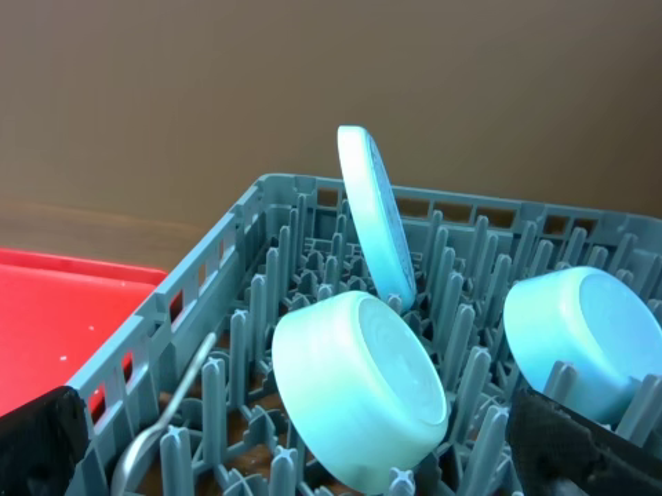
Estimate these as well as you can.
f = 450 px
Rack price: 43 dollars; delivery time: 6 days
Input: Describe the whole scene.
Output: A grey-blue plastic rack with rows of upright prongs holds several pale, bluish-green dishes and a metal utensil. A red plastic item sits beside the rack, and a plain brownish wall is behind it. Dark gripper fingers show at the bottom edges of the view.
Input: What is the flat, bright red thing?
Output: A red plastic tray or bin
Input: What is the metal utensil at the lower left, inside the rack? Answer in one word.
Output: Spoon
Input: Depth to the white spoon at (170,405), please. In cm, please.
Output: 30 cm
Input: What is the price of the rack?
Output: 43 dollars
